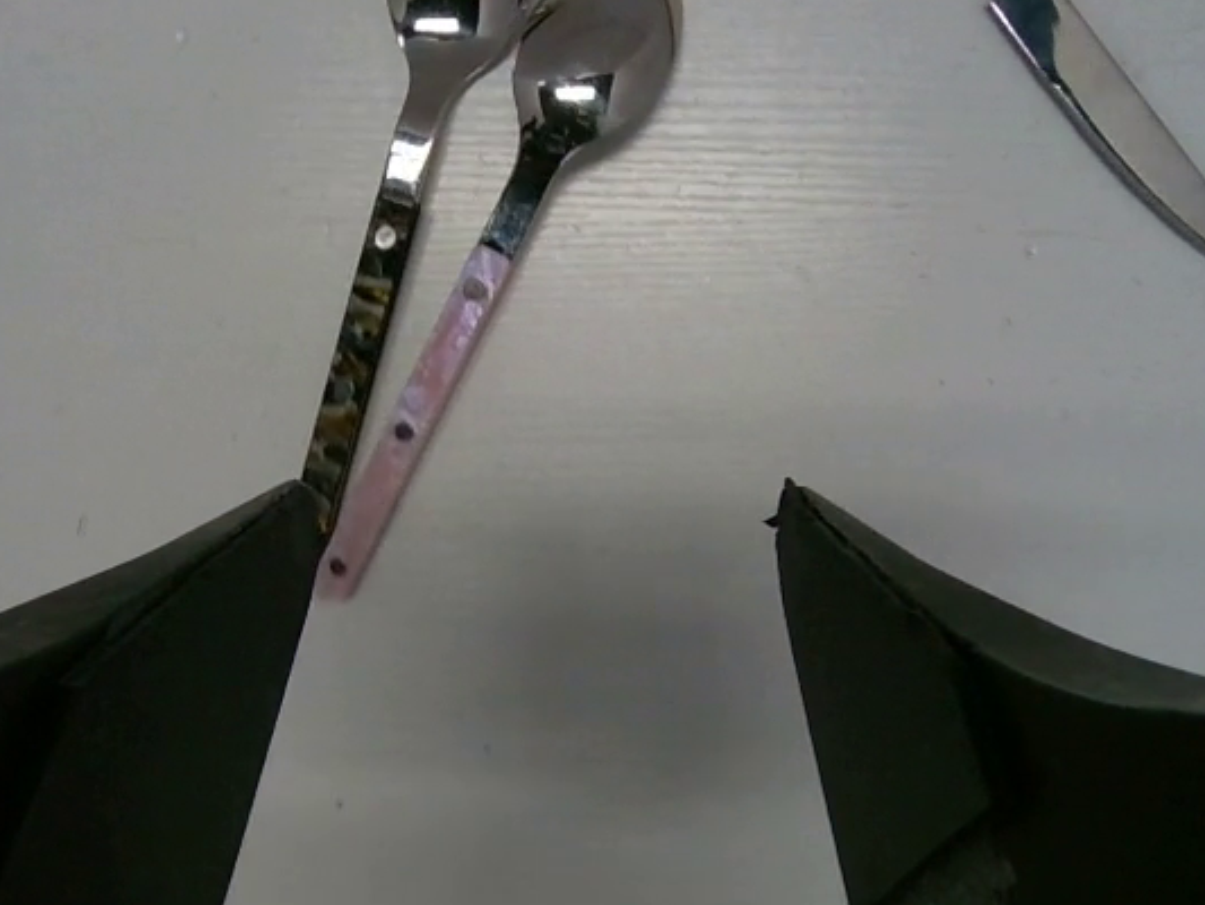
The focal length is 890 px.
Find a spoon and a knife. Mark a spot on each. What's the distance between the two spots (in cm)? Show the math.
Spoon: at (600, 39), depth ≈ 24.8 cm
Knife: at (1038, 16), depth ≈ 24.4 cm
Offset across the image ≈ 12.2 cm
Depth offset = 24.8 − 24.4 = 0.4 cm
Distance = √(offset across the image² + depth offset²) = √(12.2² + 0.4²) = 12.2 cm
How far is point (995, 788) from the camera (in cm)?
7.3
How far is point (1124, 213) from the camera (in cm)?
24.9
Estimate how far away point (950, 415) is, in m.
0.256
